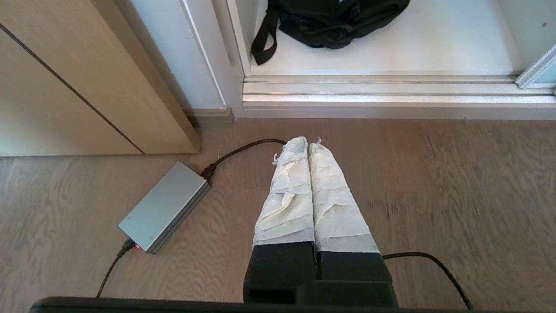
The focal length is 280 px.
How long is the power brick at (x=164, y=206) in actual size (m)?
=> Approximately 0.220 metres.
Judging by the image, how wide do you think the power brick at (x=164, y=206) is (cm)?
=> Close to 11.3 centimetres.
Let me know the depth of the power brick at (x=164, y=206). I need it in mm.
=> I'd estimate 700 millimetres.
